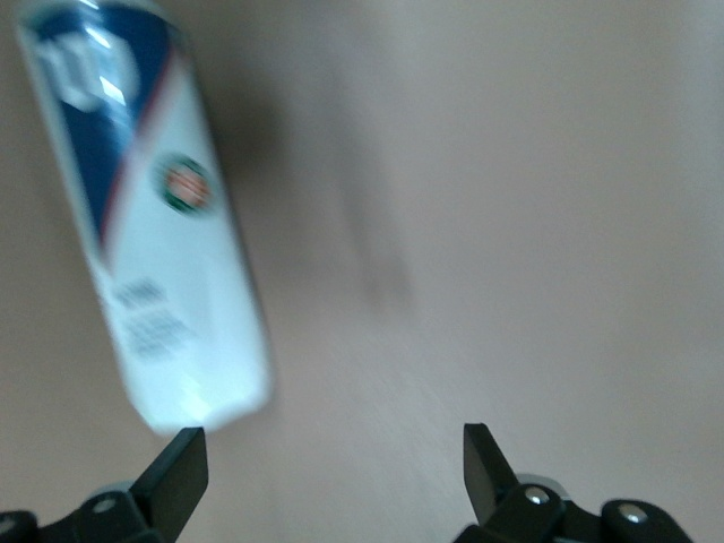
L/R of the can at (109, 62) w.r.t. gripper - Left.
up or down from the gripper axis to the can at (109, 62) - Up.
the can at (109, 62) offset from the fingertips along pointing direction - 1.3 inches.
